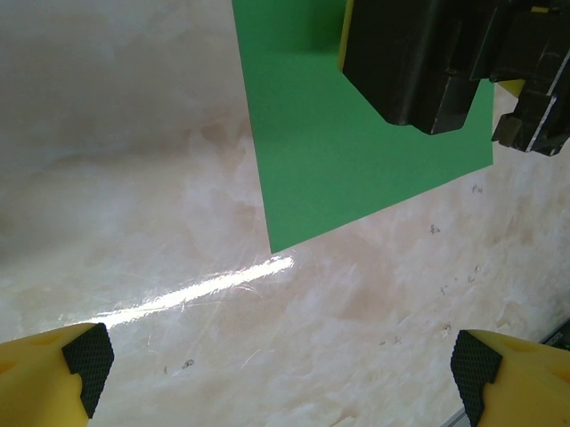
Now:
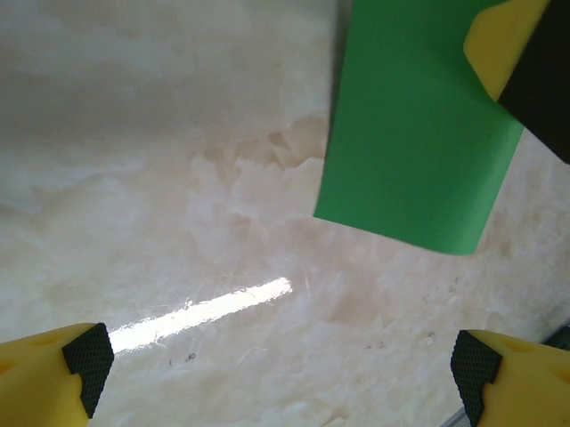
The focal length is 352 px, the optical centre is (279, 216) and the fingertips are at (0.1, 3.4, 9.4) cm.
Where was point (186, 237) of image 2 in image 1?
[181, 230]
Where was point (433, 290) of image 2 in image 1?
[451, 281]
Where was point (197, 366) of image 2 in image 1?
[196, 372]
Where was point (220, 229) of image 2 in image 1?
[221, 220]
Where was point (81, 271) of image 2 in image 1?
[56, 273]
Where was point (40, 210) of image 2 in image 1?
[8, 205]
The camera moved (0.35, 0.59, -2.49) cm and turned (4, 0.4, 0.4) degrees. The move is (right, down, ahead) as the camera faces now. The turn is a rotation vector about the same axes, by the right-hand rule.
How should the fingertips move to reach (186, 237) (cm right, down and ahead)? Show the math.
Match in image 1: (181, 230)
Lens distortion: small
With the camera's turn undone = (181, 230) rotated by (-4, -0.4, -0.4) degrees = (178, 255)
Parallax in y = 255 - 237 = 18 px
Pixels from centre = 255 - 216 = 39 px
Depth = (focal length * move down - pixels from centre * move ahead) / parallax = (352 * 0.59 - 39 * (-2.49)) / 18 = (207.68 - (-97.11)) / 18 = 304.79 / 18 = 16.9 cm
Right of the camera = (x - centre x) * depth / focal length = (186 - 279) * 16.9 / 352 = -4.5 cm
Down from the camera = (y - centre y) * depth / focal length = (237 - 216) * 16.9 / 352 = 1.0 cm
Offset = (right, down, depth) - fingertips = (-4.5, 1.0, 16.9) - (0.1, 3.4, 9.4) = (-4.6, -2.4, 7.5) cm
Between the fingers? no
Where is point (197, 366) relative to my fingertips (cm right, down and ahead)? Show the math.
Match in image 1: (196, 372)
Lens distortion: small
With the camera's turn undone = (196, 372) rotated by (-4, -0.4, -0.4) degrees = (192, 403)
Parallax in y = 403 - 366 = 37 px
Pixels from centre = 403 - 216 = 187 px
Depth = (focal length * move down - pixels from centre * move ahead) / parallax = (352 * 0.59 - 187 * (-2.49)) / 37 = (207.68 - (-465.63)) / 37 = 673.31 / 37 = 18.2 cm
Right of the camera = (x - centre x) * depth / focal length = (197 - 279) * 18.2 / 352 = -4.2 cm
Down from the camera = (y - centre y) * depth / focal length = (366 - 216) * 18.2 / 352 = 7.8 cm
Offset = (right, down, depth) - fingertips = (-4.2, 7.8, 18.2) - (0.1, 3.4, 9.4) = (-4.3, 4.4, 8.8) cm
Between the fingers? no
